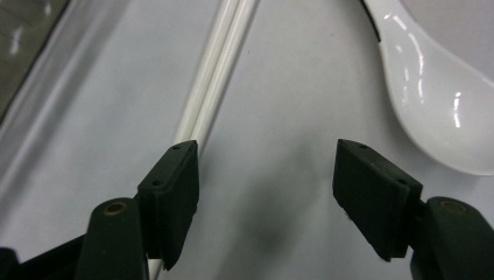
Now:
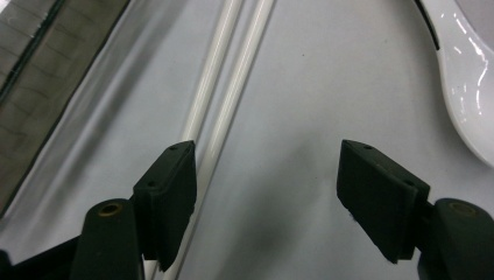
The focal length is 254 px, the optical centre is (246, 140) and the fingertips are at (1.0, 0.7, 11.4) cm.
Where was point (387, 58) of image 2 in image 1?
[334, 52]
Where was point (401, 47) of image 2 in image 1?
[347, 39]
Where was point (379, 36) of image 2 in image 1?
[325, 30]
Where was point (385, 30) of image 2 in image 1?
[331, 24]
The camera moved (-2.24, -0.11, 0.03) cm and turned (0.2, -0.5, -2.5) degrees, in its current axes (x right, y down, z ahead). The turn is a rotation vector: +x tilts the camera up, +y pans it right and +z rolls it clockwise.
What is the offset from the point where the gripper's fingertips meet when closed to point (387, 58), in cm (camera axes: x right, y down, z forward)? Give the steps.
Same point in image 1: (334, 52)
Lens distortion: small
Without the rotation = (334, 52) rotated by (-0.2, 0.5, 2.5) degrees = (340, 57)
Disparity in x = 340 - 387 = -47 px
Pixels from centre = 340 - 246 = 94 px
Depth = (focal length * move right - pixels from centre * move ahead) / disparity = (254 * (-2.24) - 94 * 0.03) / (-47) = (-568.96 - 2.82) / (-47) = -571.78 / (-47) = 12.2 cm
Right of the camera = (x - centre x) * depth / focal length = (387 - 246) * 12.2 / 254 = 6.8 cm
Down from the camera = (y - centre y) * depth / focal length = (58 - 140) * 12.2 / 254 = -3.9 cm
From the fingertips = (right, down, depth) - fingertips = (6.8, -3.9, 12.2) - (1.0, 0.7, 11.4) = (5.8, -4.6, 0.8) cm
Would closing now pinch that exact spot? no
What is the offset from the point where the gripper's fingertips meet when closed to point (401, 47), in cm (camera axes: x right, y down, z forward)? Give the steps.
Same point in image 1: (347, 39)
Lens distortion: small
Without the rotation = (347, 39) rotated by (-0.2, 0.5, 2.5) degrees = (354, 44)
Disparity in x = 354 - 401 = -47 px
Pixels from centre = 354 - 246 = 108 px
Depth = (focal length * move right - pixels from centre * move ahead) / disparity = (254 * (-2.24) - 108 * 0.03) / (-47) = (-568.96 - 3.24) / (-47) = -572.2 / (-47) = 12.2 cm
Right of the camera = (x - centre x) * depth / focal length = (401 - 246) * 12.2 / 254 = 7.4 cm
Down from the camera = (y - centre y) * depth / focal length = (47 - 140) * 12.2 / 254 = -4.5 cm
From the fingertips = (right, down, depth) - fingertips = (7.4, -4.5, 12.2) - (1.0, 0.7, 11.4) = (6.4, -5.2, 0.8) cm
Would closing now pinch that exact spot? no
